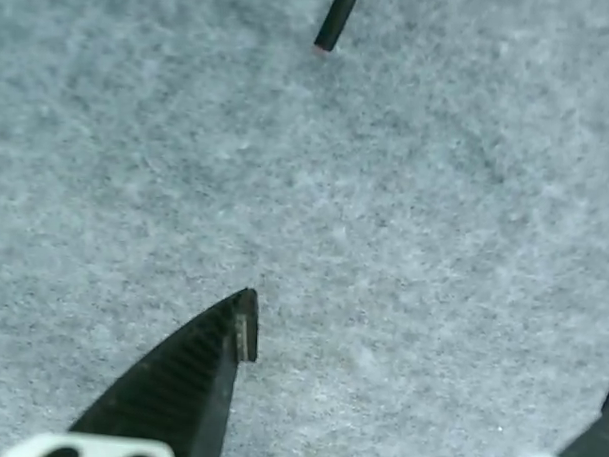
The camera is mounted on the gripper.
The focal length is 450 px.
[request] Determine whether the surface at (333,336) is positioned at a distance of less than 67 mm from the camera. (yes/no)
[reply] no
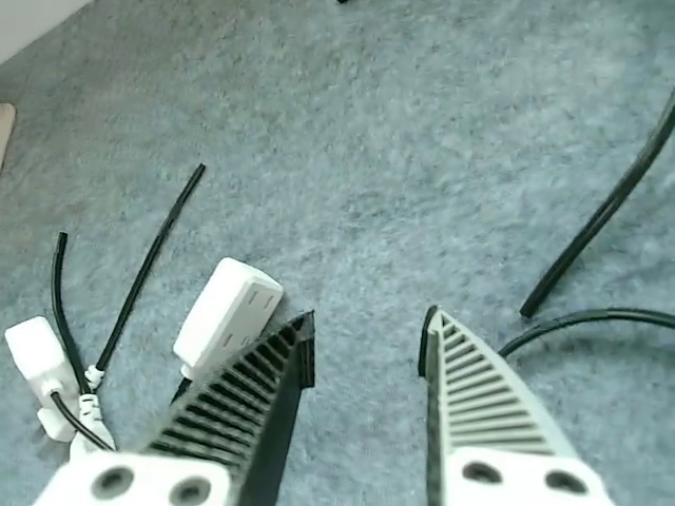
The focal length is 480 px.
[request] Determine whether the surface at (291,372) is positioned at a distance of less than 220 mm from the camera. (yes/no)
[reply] yes
